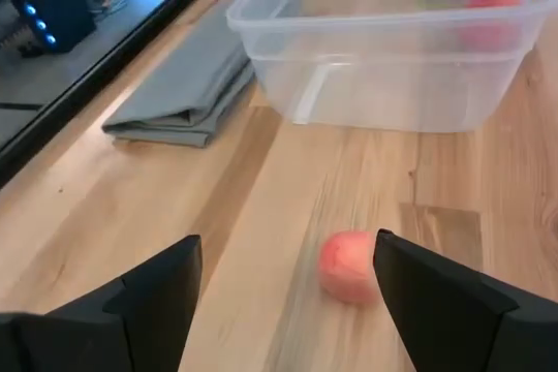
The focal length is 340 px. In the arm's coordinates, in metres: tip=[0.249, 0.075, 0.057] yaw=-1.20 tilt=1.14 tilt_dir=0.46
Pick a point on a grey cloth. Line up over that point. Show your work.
Grey cloth: pixel (174, 112)
Spot straight below the gripper: (305, 332)
Gap right in the image ~ -0.081 m
Gap up in the image ~ 0.166 m
Image right, in the arm's axes = (cos(yaw), sin(yaw)) = (cos(-1.20), sin(-1.20)) = (0.362, -0.932)
Image up, in the arm's axes = (-sin(yaw), cos(yaw)) = (0.932, 0.362)
Move = gap right * image right + gap up * image up = -0.081 * (0.362, -0.932) + 0.166 * (0.932, 0.362) = (0.125, 0.136) m
New position = tip + move = (0.249, 0.075) + (0.125, 0.136) = (0.374, 0.211) m
Distance to move = sqrt(0.125**2 + 0.136**2) = 0.185 m
Lined up to begin with (within 0.02 m)? 0.185 >= 0.02, so no
